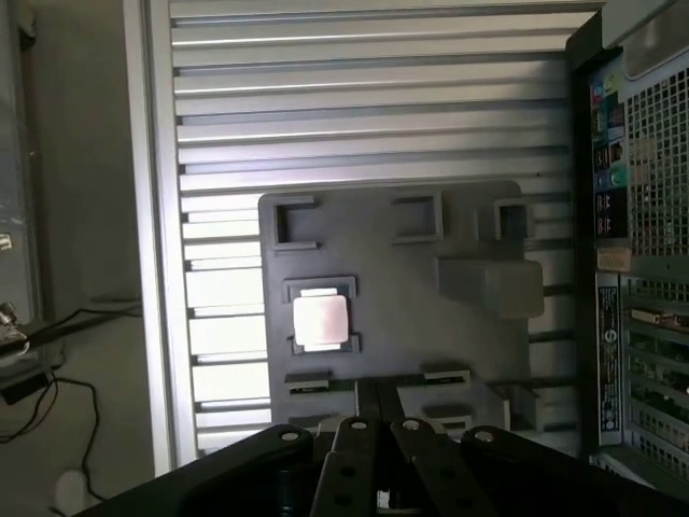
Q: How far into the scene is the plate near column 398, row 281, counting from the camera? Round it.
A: 34cm
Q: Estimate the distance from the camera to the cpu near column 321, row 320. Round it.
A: 33cm
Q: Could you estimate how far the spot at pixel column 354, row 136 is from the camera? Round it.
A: 35cm
